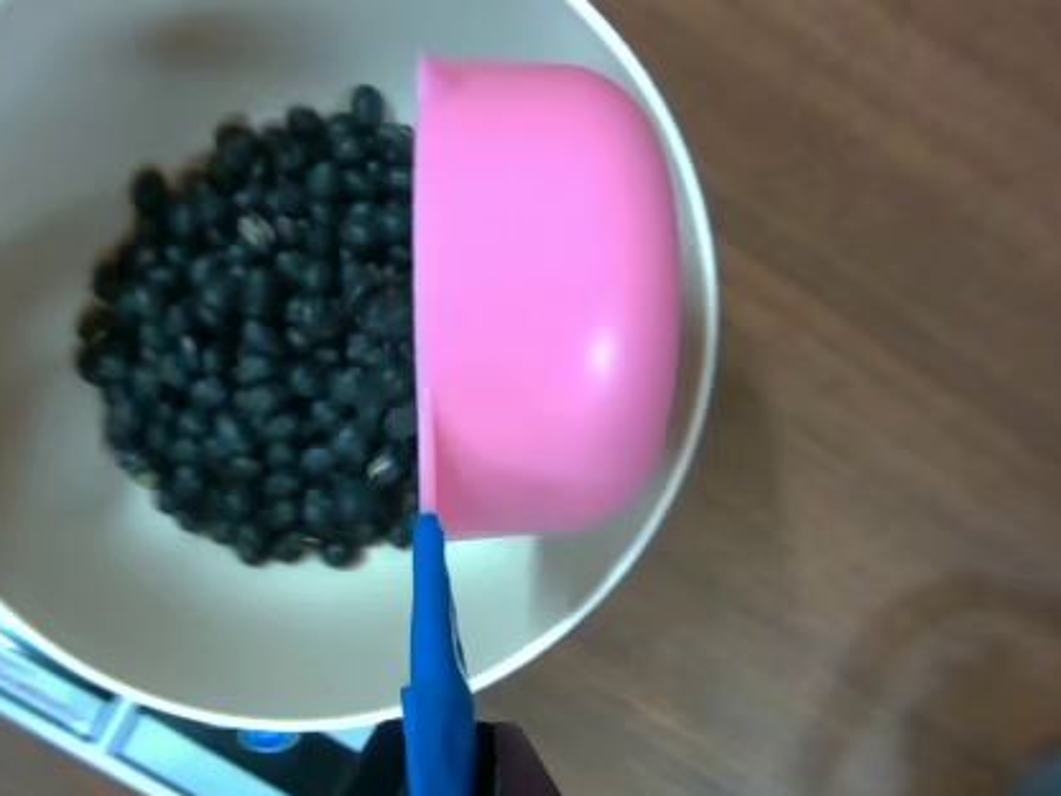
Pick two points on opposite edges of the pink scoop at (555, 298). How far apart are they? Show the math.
Physical size ≈ 3.8 cm
Endpoints: (417, 298), (677, 298)
Size in pixels = 677 − 417 = 260 px
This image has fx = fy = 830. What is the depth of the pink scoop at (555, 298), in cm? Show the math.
Distance = focal length × physical size ÷ size in pixels = 830 × 3.8 ÷ 260 = 12.1 cm
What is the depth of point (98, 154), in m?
0.201
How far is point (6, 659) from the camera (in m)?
0.247
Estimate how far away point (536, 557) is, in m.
0.195
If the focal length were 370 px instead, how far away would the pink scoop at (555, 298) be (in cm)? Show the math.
Distance = focal length × physical size ÷ size in pixels = 370 × 3.8 ÷ 260 = 5.4 cm
